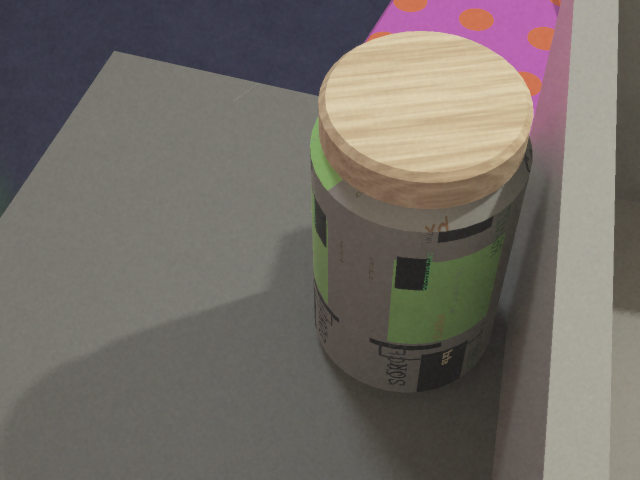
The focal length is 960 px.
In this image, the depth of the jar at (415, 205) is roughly 10.5 inches.
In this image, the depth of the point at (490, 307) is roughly 12.8 inches.
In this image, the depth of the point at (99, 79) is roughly 17.9 inches.
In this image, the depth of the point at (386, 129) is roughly 10.6 inches.
